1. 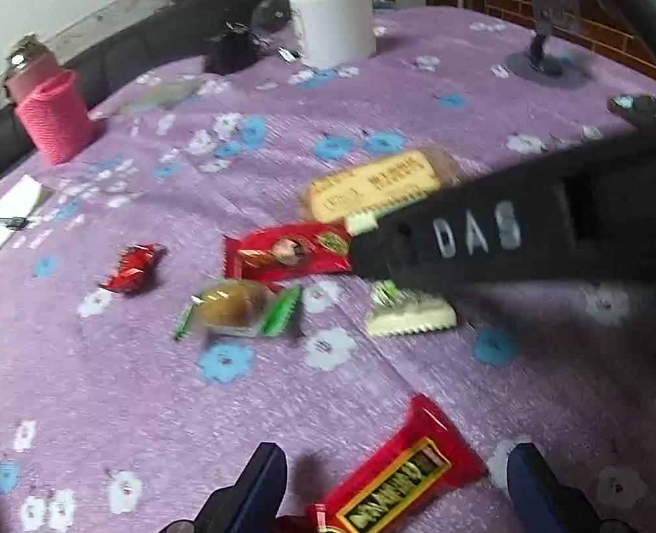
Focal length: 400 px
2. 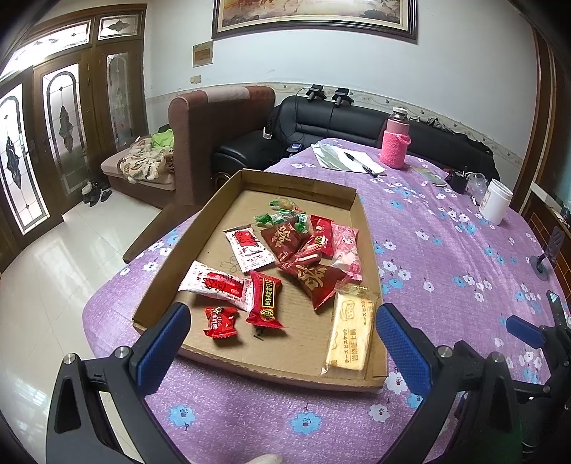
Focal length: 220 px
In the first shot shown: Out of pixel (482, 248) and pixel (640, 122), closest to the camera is pixel (482, 248).
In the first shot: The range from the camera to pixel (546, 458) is 0.10 metres.
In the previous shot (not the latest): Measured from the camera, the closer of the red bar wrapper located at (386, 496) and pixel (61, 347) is the red bar wrapper located at (386, 496).
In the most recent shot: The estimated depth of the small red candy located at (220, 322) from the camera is 0.17 metres.
